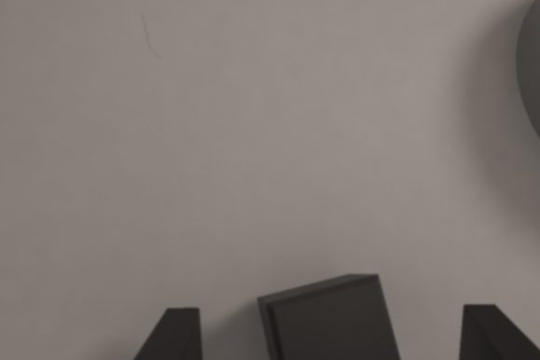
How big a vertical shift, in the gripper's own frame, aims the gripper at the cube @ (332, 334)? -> up: 0.010 metres
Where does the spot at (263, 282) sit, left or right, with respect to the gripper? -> left
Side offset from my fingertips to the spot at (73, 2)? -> left: 0.082 metres
